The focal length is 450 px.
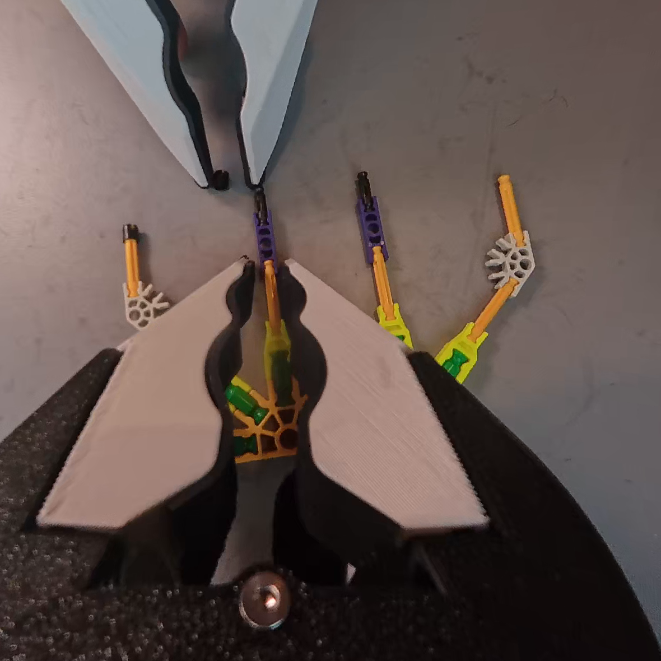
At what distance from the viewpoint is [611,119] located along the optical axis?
17.1cm

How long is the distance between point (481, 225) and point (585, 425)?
7.2 cm

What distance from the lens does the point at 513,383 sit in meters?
0.156

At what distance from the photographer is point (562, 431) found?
15.5 cm

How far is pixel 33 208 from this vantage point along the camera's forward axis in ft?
0.485

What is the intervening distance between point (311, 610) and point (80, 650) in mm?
25

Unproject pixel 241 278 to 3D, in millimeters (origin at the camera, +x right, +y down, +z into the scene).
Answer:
(-26, -15, 123)

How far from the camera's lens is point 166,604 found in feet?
0.166

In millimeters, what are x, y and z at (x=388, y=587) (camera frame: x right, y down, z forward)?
(7, 32, 60)

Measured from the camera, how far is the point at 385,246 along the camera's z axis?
0.504 feet

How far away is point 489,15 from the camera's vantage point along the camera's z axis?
0.172m

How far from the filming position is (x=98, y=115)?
0.506 feet

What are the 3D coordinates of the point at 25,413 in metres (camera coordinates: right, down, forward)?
(-0.102, 0.027, 0.139)

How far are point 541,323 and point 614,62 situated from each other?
3.97 inches

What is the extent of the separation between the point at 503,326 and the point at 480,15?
4.59 inches

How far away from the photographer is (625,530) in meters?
0.152

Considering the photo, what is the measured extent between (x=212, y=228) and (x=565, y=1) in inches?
6.13
